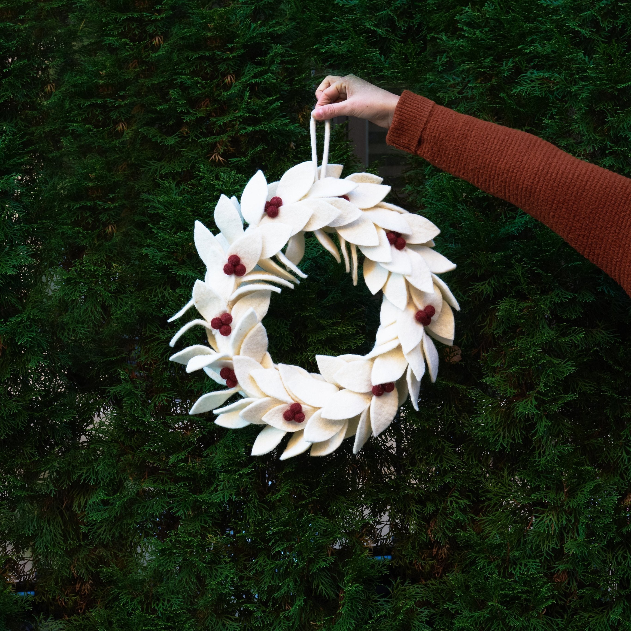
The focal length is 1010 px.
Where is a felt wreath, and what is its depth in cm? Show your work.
Position in the image: (262, 275)
Opposite edges: (290, 457), (328, 121)
Span in the image = √((328 − 290)² + (457 − 121)²) = 338 px
Physical span ≈ 45.0 cm
Distance = focal length × physical span / span in the image = 1010 × 45.0 / 338 = 134.5 cm
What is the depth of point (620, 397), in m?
1.426
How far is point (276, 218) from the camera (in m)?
1.354
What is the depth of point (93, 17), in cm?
153.3
